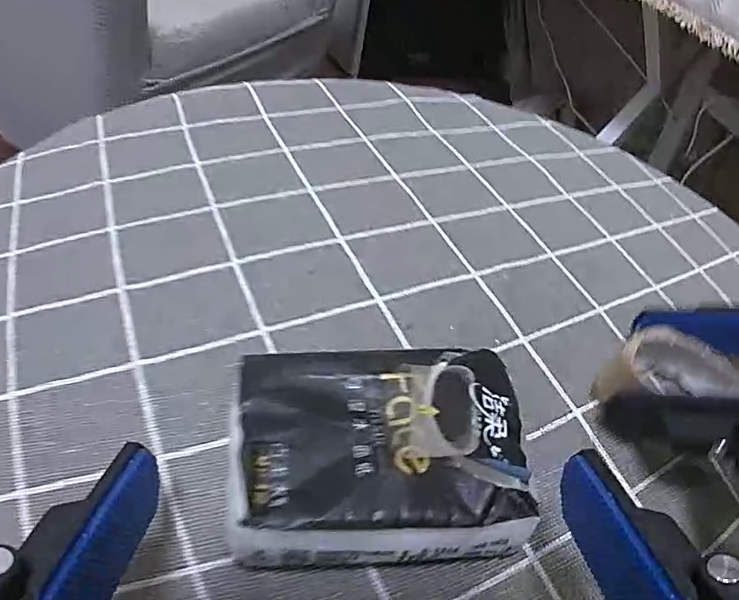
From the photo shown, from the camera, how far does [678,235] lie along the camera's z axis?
9.73 inches

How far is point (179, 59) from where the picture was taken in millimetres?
746

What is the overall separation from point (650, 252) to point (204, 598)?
230 millimetres

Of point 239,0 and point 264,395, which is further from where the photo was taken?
point 239,0

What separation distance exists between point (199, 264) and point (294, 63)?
99.7cm

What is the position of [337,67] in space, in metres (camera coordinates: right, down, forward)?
(-0.091, -0.686, 1.496)

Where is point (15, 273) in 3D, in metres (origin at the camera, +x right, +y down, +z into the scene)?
(-0.126, -0.010, 0.164)

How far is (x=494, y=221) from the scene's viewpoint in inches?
8.84

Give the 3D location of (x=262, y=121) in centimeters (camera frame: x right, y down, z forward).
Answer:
(-5.2, -8.8, 25.2)

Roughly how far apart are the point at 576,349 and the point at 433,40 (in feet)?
4.94

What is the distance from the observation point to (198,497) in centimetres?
12.7

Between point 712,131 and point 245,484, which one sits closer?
point 245,484

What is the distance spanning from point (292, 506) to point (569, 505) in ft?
0.20

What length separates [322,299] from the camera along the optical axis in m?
0.18

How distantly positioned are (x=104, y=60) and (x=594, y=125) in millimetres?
1172

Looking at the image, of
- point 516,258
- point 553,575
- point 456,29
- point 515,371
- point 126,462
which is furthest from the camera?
point 456,29

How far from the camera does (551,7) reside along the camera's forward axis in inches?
51.36

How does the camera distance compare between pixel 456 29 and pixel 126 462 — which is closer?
pixel 126 462

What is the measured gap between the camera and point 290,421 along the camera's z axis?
125mm

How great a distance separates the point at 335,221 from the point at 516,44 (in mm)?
1534

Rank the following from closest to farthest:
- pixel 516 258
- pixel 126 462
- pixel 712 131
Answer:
pixel 126 462, pixel 516 258, pixel 712 131

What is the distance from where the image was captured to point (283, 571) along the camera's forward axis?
118mm

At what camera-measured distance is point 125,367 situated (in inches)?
5.86
